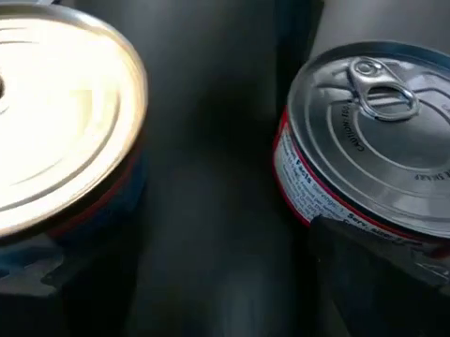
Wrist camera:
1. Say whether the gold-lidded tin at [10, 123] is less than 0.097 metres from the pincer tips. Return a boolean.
True
